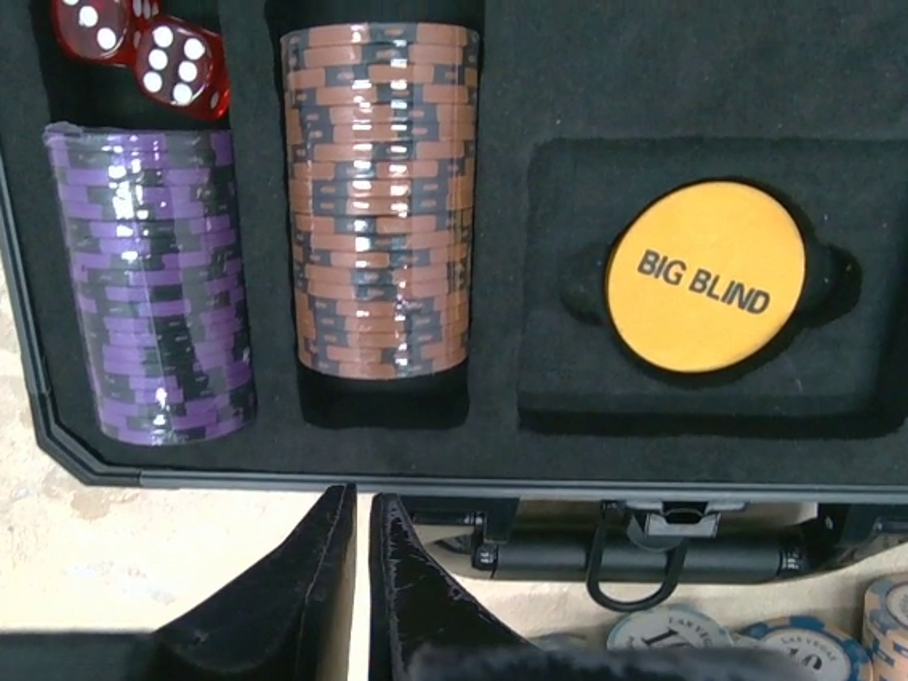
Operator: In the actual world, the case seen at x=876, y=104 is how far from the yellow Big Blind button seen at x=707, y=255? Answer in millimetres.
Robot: 44
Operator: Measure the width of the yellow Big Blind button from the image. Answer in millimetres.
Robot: 48
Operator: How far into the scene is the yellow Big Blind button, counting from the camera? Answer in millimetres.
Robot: 167
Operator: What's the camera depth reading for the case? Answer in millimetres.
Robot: 138
